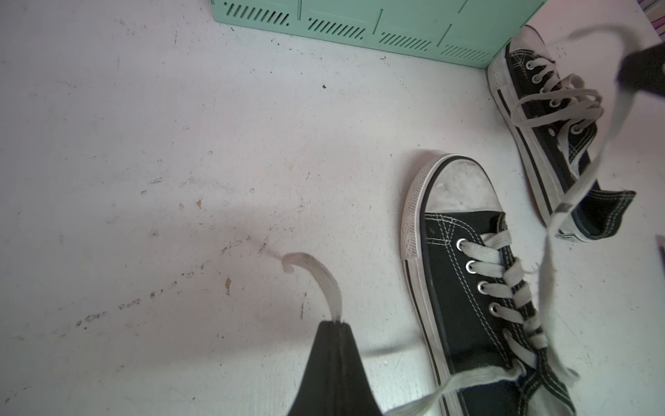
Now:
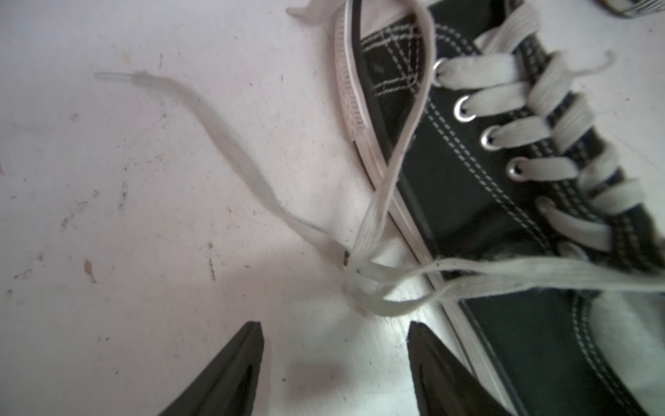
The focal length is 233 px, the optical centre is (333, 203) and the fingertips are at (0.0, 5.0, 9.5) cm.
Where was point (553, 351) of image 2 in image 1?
out of view
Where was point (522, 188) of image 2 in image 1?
[495, 320]
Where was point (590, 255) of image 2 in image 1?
[527, 370]
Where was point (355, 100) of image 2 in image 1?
[414, 239]
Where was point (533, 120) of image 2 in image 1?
[505, 286]
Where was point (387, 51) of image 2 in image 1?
[438, 224]
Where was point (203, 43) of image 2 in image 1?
[332, 174]
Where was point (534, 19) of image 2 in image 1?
[509, 239]
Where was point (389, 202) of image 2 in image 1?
[421, 304]
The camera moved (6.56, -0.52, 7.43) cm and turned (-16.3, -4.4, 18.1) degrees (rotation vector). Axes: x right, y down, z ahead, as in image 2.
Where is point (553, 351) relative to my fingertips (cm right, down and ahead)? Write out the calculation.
Match in image 1: out of view, so can't triangulate
Depth ~ 9.5 cm
Right of the camera ~ 9.0 cm
Down from the camera ~ 5.7 cm
Offset = (right, down, depth) - fingertips = (9.0, 5.7, 9.5) - (0.0, 5.0, 9.5) = (9.0, 0.7, 0.0) cm
Would the fingertips close on that exact spot? no
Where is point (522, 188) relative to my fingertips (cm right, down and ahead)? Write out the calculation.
Match in image 1: (495, 320)
Lens distortion: small
Corrected for the turn = (495, 320) rotated by (16.3, 4.4, -18.1) degrees = (529, 195)
Parallax in x = 529 - 522 = 7 px, too small to triangulate
Depth ~ 9.4 cm
Right of the camera = (x - centre x) * depth / focal length = (522 - 333) * 9.4 / 233 = 7.6 cm
Down from the camera = (y - centre y) * depth / focal length = (188 - 203) * 9.4 / 233 = -0.6 cm
Offset = (right, down, depth) - fingertips = (7.6, -0.6, 9.4) - (0.0, 5.0, 9.5) = (7.6, -5.6, -0.1) cm
Would the fingertips close on that exact spot? no
